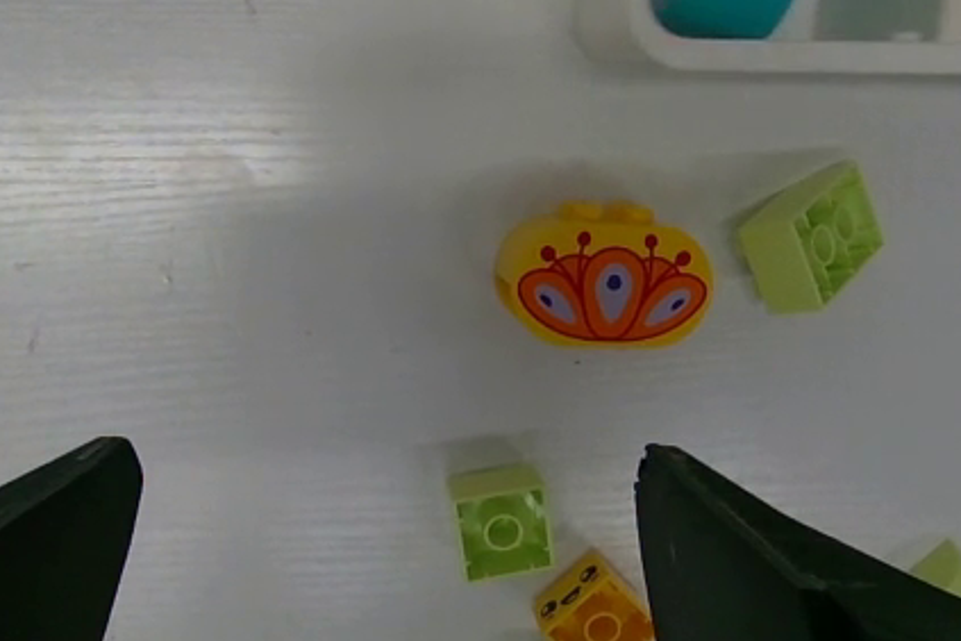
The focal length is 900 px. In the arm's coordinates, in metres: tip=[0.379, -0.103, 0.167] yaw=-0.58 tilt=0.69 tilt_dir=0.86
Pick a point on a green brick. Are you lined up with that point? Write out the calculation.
Green brick: at (503, 514)
Going straight down, the gripper lands at: (346, 323)
Offset right in the image ≈ 0.051 m
Offset up in the image ≈ -0.063 m
Image right, in the arm's axes = (cos(yaw), sin(yaw)) = (cos(-0.58), sin(-0.58)) = (0.836, -0.548)
Image up, in the arm's axes = (-sin(yaw), cos(yaw)) = (0.548, 0.836)
Move = offset right * image right + offset up * image up = 0.051 * (0.836, -0.548) + (-0.063) * (0.548, 0.836) = (0.008, -0.081) m
Goal = tip + move = (0.379, -0.103) + (0.008, -0.081) = (0.387, -0.184) m
Length of the move = sqrt(0.008^2 + (-0.081)^2) = 0.081 m
Lined up (within 0.02 m)? 0.081 >= 0.02, so no
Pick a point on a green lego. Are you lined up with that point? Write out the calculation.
Green lego: at (814, 235)
Going straight down, the gripper lands at: (346, 323)
Offset right in the image ≈ 0.146 m
Offset up in the image ≈ 0.030 m
Image right, in the arm's axes = (cos(yaw), sin(yaw)) = (cos(-0.58), sin(-0.58)) = (0.836, -0.548)
Image up, in the arm's axes = (-sin(yaw), cos(yaw)) = (0.548, 0.836)
Move = offset right * image right + offset up * image up = 0.146 * (0.836, -0.548) + 0.030 * (0.548, 0.836) = (0.138, -0.055) m
Goal = tip + move = (0.379, -0.103) + (0.138, -0.055) = (0.517, -0.158) m
Length of the move = sqrt(0.138^2 + (-0.055)^2) = 0.149 m
Lined up (within 0.02 m)? 0.149 >= 0.02, so no
